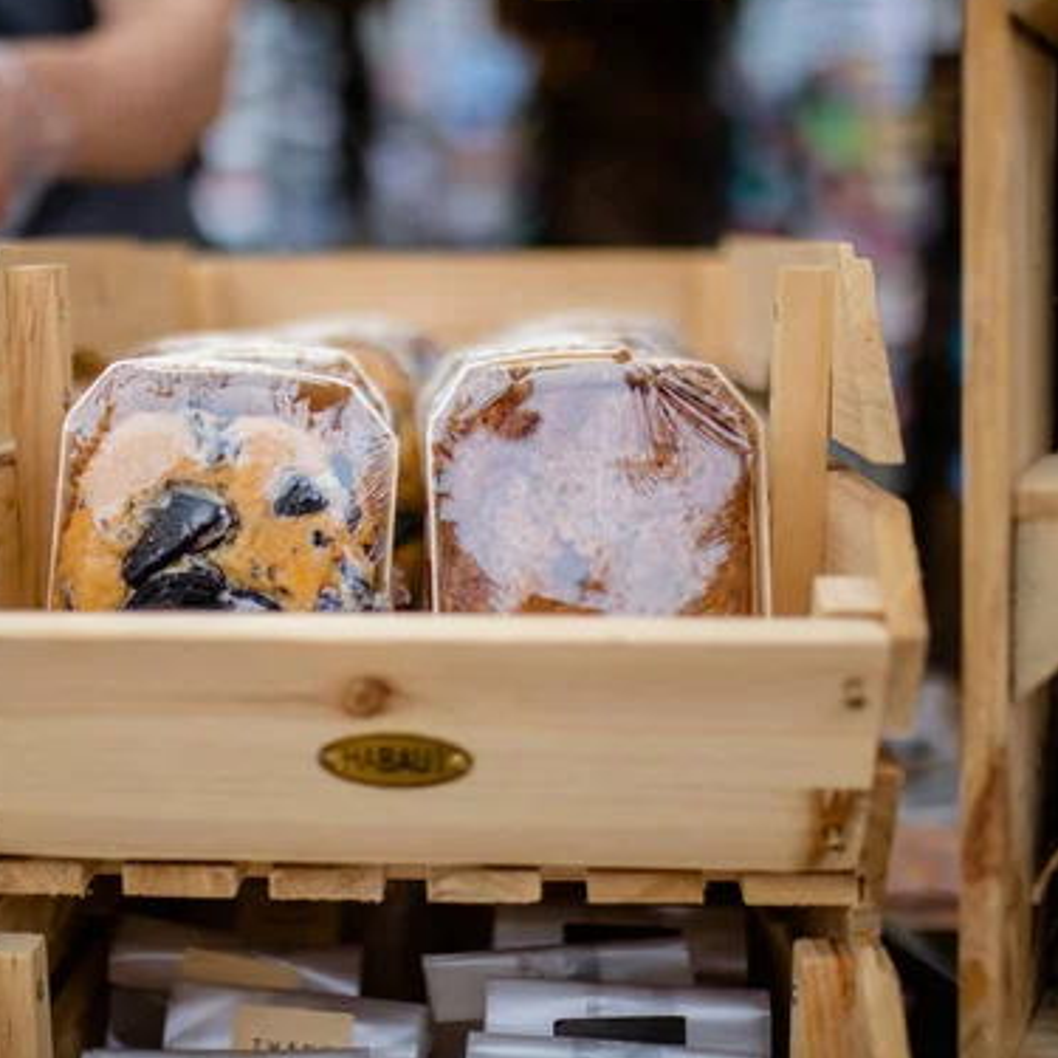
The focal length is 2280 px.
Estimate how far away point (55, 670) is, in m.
0.704
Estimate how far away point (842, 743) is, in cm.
69.7
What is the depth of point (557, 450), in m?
0.782
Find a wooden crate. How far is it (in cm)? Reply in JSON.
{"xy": [497, 692], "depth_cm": 69.5}
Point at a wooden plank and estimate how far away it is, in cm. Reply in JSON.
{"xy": [435, 689], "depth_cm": 69.7}
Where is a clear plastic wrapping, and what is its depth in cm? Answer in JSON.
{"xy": [224, 492], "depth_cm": 78.4}
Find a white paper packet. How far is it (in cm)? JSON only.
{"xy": [636, 1014], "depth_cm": 77.8}
